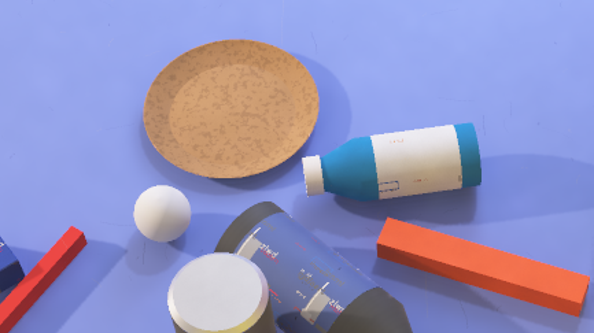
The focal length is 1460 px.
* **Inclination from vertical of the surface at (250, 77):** 90°
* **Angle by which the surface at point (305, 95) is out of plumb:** 65°
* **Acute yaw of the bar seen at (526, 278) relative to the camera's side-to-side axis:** 22°
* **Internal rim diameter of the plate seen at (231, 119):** 5.5 inches
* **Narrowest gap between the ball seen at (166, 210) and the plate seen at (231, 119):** 1.1 inches
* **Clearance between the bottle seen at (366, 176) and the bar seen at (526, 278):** 0.8 inches
